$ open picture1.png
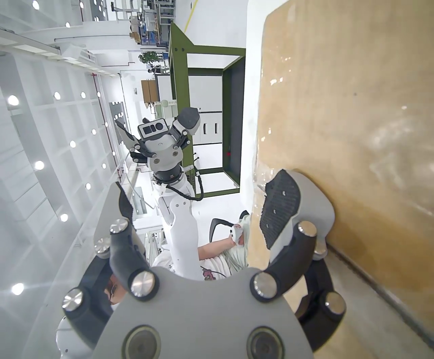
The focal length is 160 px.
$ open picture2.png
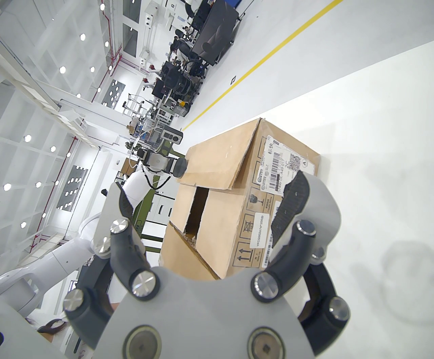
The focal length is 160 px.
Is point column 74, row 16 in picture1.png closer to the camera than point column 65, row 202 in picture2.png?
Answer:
Yep
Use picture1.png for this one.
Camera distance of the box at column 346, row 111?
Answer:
0.2 ft
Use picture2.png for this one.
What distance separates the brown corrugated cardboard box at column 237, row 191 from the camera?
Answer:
0.8 ft
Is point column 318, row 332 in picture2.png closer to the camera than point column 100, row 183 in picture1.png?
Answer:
Yep
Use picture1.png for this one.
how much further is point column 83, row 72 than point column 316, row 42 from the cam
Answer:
16.3 ft
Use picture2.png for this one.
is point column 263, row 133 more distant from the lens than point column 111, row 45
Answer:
Nope
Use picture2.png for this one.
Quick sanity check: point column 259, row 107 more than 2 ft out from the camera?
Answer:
Yep
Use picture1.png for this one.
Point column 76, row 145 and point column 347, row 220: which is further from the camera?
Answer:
Point column 76, row 145
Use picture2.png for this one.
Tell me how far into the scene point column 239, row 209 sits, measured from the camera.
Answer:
0.7 ft
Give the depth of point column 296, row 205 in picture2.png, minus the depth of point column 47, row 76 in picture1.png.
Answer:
-11.9 ft
